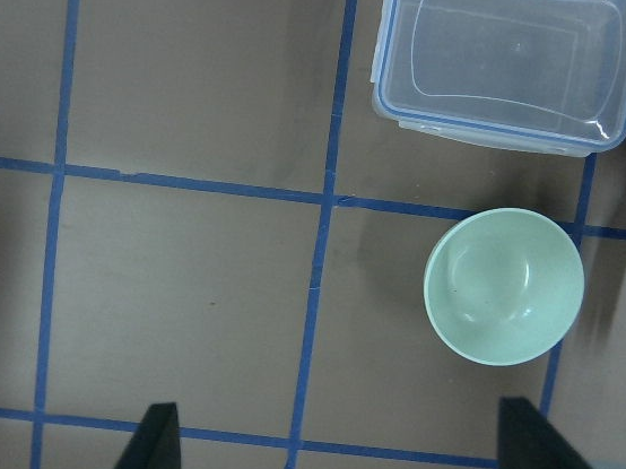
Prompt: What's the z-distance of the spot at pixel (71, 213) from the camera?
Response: Around 469 millimetres

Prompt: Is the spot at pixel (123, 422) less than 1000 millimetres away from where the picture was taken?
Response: Yep

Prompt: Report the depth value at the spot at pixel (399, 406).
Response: Around 509 millimetres

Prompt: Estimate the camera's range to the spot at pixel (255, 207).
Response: Around 478 millimetres

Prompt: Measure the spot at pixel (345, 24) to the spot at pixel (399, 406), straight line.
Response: Around 358 millimetres

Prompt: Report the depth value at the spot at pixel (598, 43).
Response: Around 402 millimetres

